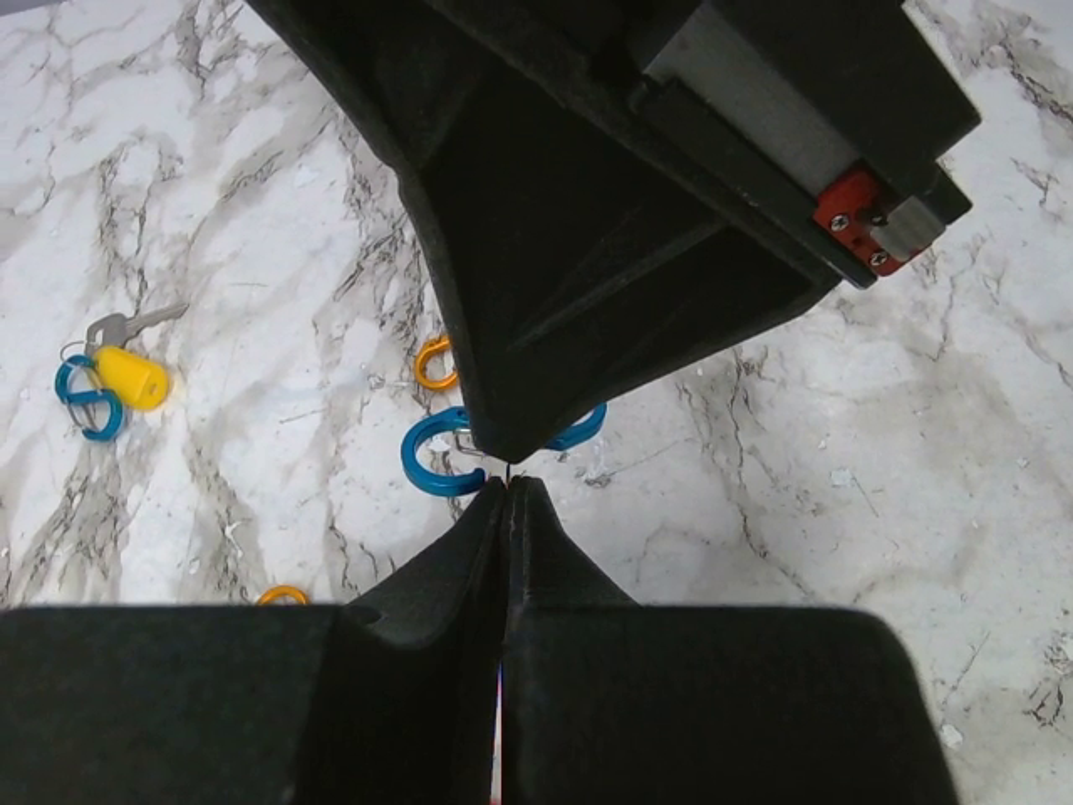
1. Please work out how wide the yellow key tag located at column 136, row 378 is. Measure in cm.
2.0 cm.
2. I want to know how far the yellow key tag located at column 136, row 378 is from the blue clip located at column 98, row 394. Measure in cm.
1.9 cm.
